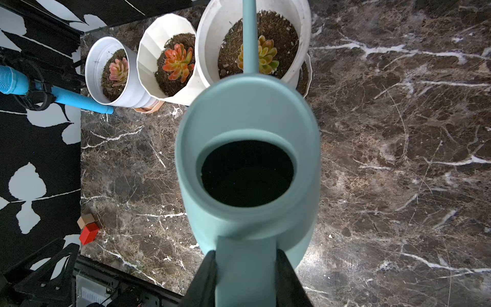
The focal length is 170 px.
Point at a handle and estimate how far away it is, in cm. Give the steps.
Position in the image: (246, 258)
Edges: (217, 271), (274, 272)
Apparent span = sqrt((274 - 217)**2 + (272 - 271)**2) = 57 px
Physical span ~ 2.4 cm
Distance from the camera = focal length * physical span / apparent span = 170 * 2.4 / 57 = 7.2 cm
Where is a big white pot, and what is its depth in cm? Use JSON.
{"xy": [171, 24], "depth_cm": 31.4}
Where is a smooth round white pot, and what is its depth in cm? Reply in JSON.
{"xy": [133, 97], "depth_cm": 37.8}
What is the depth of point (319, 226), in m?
0.348
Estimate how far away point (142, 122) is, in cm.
49.3
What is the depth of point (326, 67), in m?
0.335
